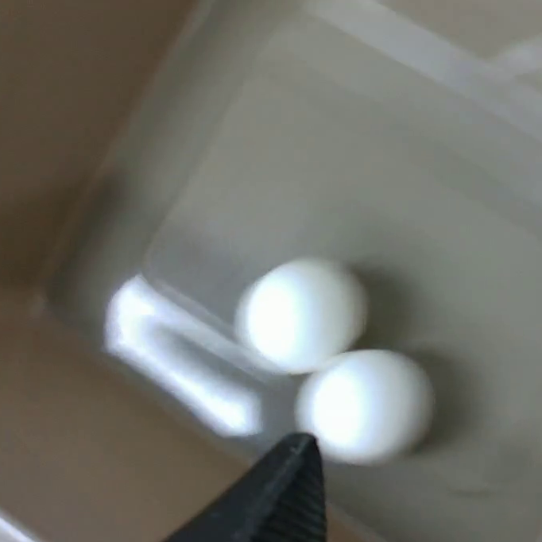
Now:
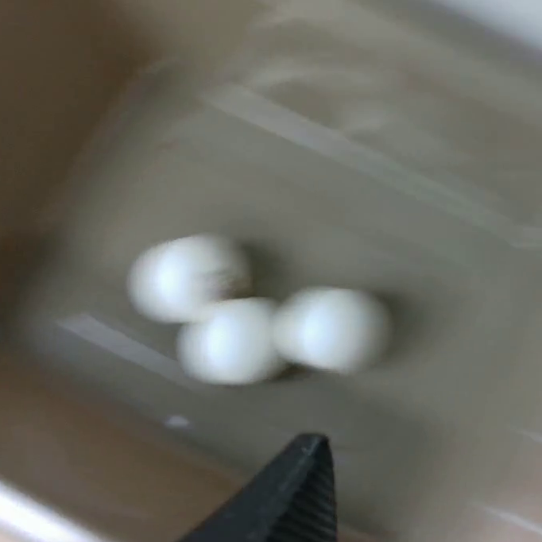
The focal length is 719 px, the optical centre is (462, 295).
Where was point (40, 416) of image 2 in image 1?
[91, 415]
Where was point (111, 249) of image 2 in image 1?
[187, 200]
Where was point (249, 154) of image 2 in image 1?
[366, 86]
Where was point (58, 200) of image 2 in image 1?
[125, 132]
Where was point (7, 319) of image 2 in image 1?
[61, 278]
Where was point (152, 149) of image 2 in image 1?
[242, 71]
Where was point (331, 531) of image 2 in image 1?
on the gripper
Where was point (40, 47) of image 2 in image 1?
out of view
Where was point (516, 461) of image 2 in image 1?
out of view
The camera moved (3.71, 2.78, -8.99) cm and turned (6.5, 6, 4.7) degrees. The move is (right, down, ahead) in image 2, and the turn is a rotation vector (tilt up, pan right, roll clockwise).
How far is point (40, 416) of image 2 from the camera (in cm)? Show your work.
Match in image 1: (91, 415)
Lens distortion: small
Corrected for the turn = (91, 415) rotated by (-6.5, -6, -4.7) degrees = (-7, 548)
Parallax in y = 548 - 416 = 132 px
Pixels from centre = 548 - 295 = 253 px
Depth = (focal length × move down - pixels from centre × move ahead) / parallax = (719 × 2.78 - 253 × (-8.99)) / 132 = (1998.82 - (-2274.47)) / 132 = 4273.29 / 132 = 32.4 cm
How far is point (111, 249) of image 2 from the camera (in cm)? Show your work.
Match in image 1: (187, 200)
Lens distortion: small
Corrected for the turn = (187, 200) rotated by (-6.5, -6, -4.7) degrees = (95, 306)
Parallax in y = 306 - 249 = 57 px
Pixels from centre = 306 - 295 = 11 px
Depth = (focal length × move down - pixels from centre × move ahead) / parallax = (719 × 2.78 - 11 × (-8.99)) / 57 = (1998.82 - (-98.89)) / 57 = 2097.71 / 57 = 36.8 cm
